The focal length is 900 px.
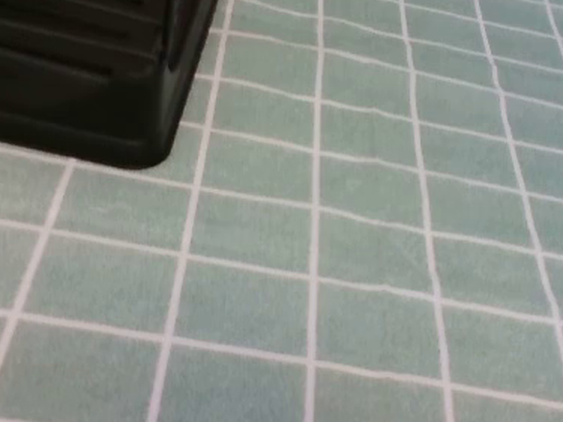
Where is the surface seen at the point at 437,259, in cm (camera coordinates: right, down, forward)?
(5.5, 1.7, 31.7)

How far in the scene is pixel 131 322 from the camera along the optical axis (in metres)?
0.268

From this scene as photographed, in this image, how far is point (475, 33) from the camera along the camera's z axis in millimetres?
438

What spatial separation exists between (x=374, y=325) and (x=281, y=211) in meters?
0.055

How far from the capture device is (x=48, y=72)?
303 millimetres

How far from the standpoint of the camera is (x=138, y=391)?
0.251m

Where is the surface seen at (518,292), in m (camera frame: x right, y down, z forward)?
(0.083, 0.028, 0.314)

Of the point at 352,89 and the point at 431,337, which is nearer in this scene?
the point at 431,337

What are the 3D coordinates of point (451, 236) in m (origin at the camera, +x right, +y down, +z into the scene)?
(0.062, 0.009, 0.327)

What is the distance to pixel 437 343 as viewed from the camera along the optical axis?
0.288 meters

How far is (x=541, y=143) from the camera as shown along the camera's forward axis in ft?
1.257

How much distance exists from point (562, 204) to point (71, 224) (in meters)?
0.189

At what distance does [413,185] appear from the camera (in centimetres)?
34.3

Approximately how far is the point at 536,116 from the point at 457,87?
37 millimetres

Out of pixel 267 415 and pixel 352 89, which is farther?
pixel 352 89

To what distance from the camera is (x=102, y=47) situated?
0.337m

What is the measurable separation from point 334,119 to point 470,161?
0.058 meters

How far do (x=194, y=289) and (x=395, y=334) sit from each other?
0.214 ft

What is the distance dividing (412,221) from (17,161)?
138 mm

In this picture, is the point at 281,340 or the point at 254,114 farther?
the point at 254,114

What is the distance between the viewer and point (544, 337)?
30.1cm
